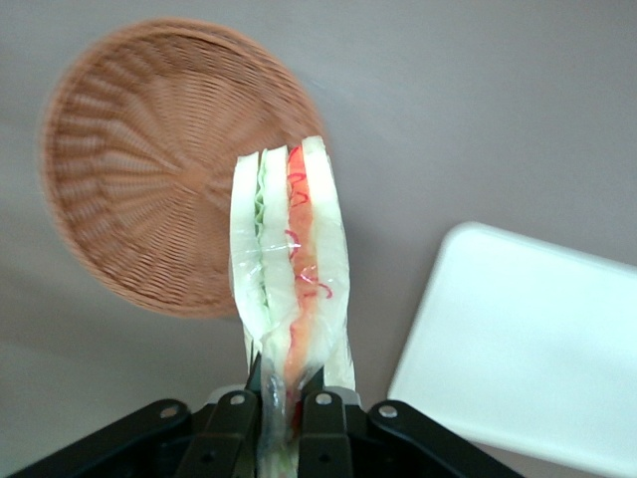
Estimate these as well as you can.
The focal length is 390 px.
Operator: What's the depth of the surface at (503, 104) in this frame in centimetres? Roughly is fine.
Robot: The depth is 41 centimeters.
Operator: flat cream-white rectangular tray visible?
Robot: yes
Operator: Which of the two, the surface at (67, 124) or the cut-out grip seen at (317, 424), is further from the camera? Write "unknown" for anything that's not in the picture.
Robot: unknown
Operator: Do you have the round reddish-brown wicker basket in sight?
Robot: yes
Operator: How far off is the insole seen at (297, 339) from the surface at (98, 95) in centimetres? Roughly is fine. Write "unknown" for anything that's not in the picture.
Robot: unknown
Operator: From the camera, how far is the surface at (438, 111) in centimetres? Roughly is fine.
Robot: That's 42 centimeters.
